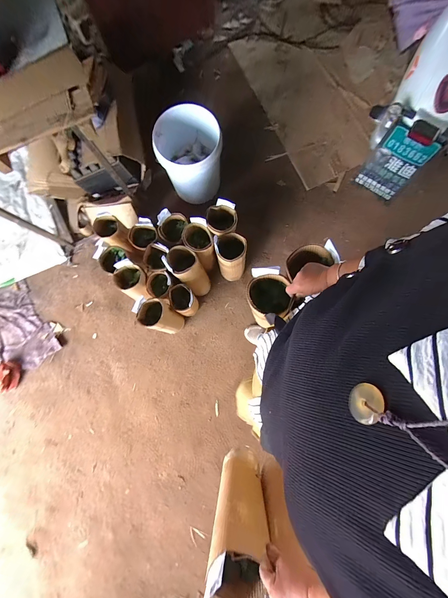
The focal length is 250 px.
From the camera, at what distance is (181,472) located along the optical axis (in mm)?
1278

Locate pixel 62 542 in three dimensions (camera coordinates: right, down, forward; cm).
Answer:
(-80.7, 121.5, 123.3)

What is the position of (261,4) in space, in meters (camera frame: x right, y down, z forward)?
(0.199, -1.574, 1.320)

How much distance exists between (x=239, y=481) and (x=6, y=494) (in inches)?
54.52

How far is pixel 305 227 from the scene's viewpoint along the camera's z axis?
1.402 meters

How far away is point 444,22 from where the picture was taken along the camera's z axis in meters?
0.766

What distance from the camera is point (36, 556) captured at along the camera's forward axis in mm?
1217

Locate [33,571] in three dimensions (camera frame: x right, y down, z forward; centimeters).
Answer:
(-94.5, 135.0, 122.3)

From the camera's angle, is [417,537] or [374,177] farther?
[374,177]

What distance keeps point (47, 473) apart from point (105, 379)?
1.770 ft

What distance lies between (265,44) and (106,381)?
1.989 m

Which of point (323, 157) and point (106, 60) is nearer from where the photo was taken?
point (106, 60)

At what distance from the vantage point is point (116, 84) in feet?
3.988

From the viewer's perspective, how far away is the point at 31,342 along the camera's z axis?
1349 mm

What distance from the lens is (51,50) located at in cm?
65.4

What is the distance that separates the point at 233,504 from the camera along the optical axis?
1.810 feet

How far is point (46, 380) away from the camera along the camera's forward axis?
1315 millimetres

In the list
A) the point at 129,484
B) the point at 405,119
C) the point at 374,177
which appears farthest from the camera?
the point at 129,484

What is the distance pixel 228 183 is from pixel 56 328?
1267 millimetres

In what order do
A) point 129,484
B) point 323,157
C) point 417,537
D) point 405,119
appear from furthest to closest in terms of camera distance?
point 323,157 > point 129,484 > point 405,119 > point 417,537

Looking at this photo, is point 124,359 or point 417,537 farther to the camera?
point 124,359

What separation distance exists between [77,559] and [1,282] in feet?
4.785

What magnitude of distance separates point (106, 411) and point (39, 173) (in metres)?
1.334
